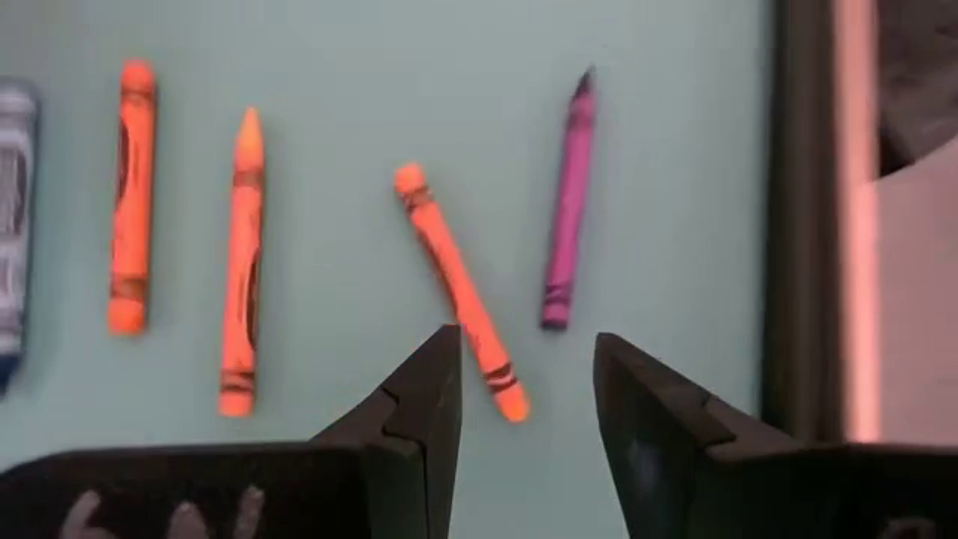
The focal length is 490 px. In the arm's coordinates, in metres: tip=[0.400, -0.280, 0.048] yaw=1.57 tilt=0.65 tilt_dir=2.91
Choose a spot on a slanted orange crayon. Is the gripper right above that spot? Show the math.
Slanted orange crayon: pixel (458, 292)
Going straight down, the gripper lands at: (493, 367)
Offset right in the picture: about -0.011 m
Offset up in the picture: about 0.022 m
Picture right, in the arm's axes = (cos(yaw), sin(yaw)) = (cos(1.57), sin(1.57)) = (0.001, 1.000)
Picture up, in the arm's axes = (-sin(yaw), cos(yaw)) = (-1.000, 0.001)
Move = offset right * picture right + offset up * picture up = -0.011 * (0.001, 1.000) + 0.022 * (-1.000, 0.001) = (-0.022, -0.011) m
Goal = tip + move = (0.400, -0.280) + (-0.022, -0.011) = (0.378, -0.291) m
Distance to move = sqrt((-0.022)^2 + (-0.011)^2) = 0.025 m
Lined up (within 0.02 m)? 0.025 >= 0.02, so no
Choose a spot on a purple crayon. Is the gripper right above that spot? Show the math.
Purple crayon: pixel (566, 202)
Going straight down, the gripper lands at: (493, 367)
Offset right in the picture: about 0.024 m
Offset up in the picture: about 0.053 m
Picture right, in the arm's axes = (cos(yaw), sin(yaw)) = (cos(1.57), sin(1.57)) = (0.001, 1.000)
Picture up, in the arm's axes = (-sin(yaw), cos(yaw)) = (-1.000, 0.001)
Move = offset right * picture right + offset up * picture up = 0.024 * (0.001, 1.000) + 0.053 * (-1.000, 0.001) = (-0.053, 0.024) m
Goal = tip + move = (0.400, -0.280) + (-0.053, 0.024) = (0.347, -0.256) m
Distance to move = sqrt((-0.053)^2 + 0.024^2) = 0.058 m
Lined up (within 0.02 m)? 0.058 >= 0.02, so no
